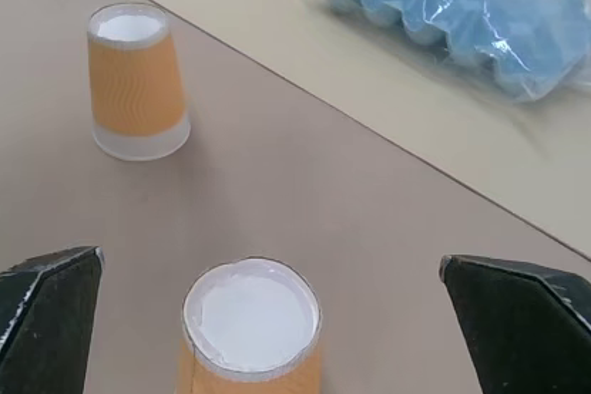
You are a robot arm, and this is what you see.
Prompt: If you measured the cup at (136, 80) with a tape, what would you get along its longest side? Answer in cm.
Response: 10.1

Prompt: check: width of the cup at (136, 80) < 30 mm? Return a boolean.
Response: false

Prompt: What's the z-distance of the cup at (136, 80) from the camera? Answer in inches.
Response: 14.0

